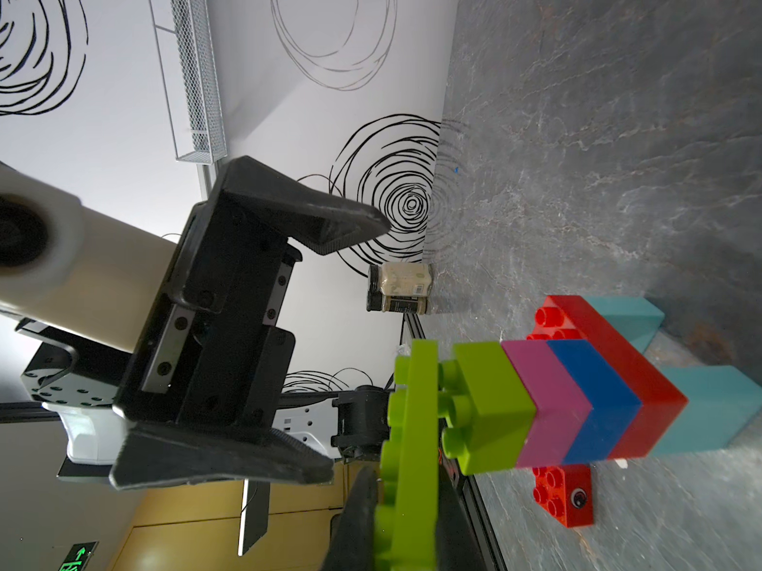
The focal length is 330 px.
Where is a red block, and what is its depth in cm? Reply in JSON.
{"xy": [562, 483], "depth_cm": 20.4}
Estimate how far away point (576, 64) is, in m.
0.226
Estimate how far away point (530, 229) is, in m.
0.276
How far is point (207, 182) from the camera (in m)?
0.560
